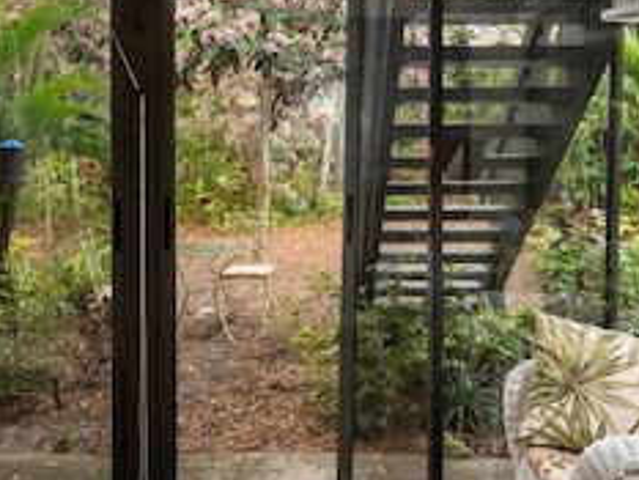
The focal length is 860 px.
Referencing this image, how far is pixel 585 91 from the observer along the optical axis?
10.0 feet

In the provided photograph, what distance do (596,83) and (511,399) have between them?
116 cm

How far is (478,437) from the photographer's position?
3.21 metres

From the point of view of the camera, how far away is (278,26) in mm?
3101

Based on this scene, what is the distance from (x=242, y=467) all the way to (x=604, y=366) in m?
1.39

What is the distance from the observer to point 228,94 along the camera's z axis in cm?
312

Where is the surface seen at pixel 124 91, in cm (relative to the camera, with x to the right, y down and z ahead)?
(-70, -53, 302)

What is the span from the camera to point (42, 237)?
3.14 meters

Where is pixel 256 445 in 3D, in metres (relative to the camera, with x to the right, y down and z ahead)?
(-0.24, 0.75, 3.30)

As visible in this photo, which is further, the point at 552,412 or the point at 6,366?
the point at 6,366

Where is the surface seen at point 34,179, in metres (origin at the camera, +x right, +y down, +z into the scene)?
(-1.04, -0.23, 3.11)

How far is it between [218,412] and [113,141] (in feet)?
3.54

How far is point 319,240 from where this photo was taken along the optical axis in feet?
10.4

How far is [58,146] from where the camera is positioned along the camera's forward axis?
3.08m

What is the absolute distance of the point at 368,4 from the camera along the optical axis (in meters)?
3.03

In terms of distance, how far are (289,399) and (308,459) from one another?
228 millimetres

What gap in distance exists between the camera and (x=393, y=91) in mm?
3051

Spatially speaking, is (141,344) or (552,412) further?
(141,344)

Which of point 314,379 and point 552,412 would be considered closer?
point 552,412

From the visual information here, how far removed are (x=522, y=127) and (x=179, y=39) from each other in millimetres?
1267

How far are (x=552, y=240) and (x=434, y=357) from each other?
60 centimetres
